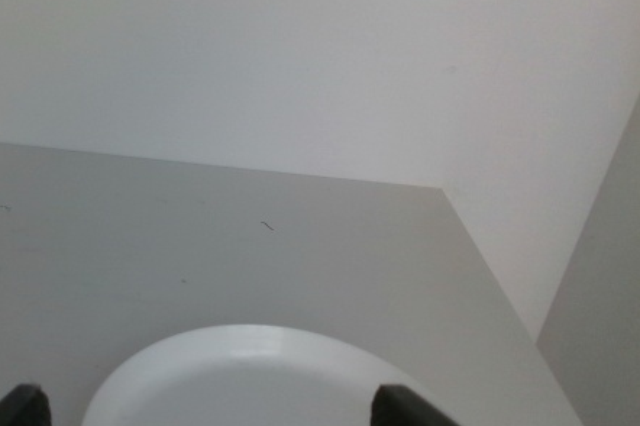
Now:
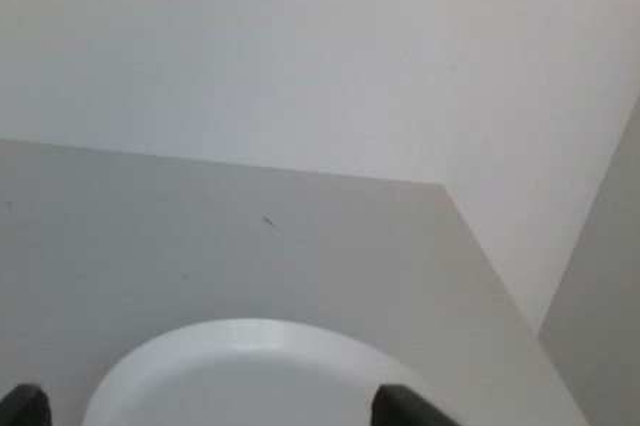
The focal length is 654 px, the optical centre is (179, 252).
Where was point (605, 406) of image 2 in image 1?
[604, 410]
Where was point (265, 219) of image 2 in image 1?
[263, 224]
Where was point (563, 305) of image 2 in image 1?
[562, 308]
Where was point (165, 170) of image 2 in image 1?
[163, 174]
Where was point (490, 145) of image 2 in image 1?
[488, 149]
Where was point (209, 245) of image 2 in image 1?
[207, 250]
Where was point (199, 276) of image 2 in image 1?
[197, 281]
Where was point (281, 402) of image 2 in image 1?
[279, 408]
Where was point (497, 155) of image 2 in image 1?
[495, 159]
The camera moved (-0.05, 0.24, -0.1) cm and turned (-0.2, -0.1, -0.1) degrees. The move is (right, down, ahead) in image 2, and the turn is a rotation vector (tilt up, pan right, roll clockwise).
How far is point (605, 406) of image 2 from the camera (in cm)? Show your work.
Same point in image 1: (604, 410)
Lens distortion: small
Without the rotation = (604, 410) rotated by (0.2, 0.1, 0.1) degrees = (605, 409)
Shift in y = 409 - 406 = 3 px, too small to triangulate
Estimated depth ≈ 62.8 cm
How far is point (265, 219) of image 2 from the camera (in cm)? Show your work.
Same point in image 1: (263, 224)
Lens distortion: small
Without the rotation = (263, 224) rotated by (0.2, 0.1, 0.1) degrees = (264, 222)
Shift in y = 222 - 219 = 3 px, too small to triangulate
Estimated depth ≈ 55.7 cm
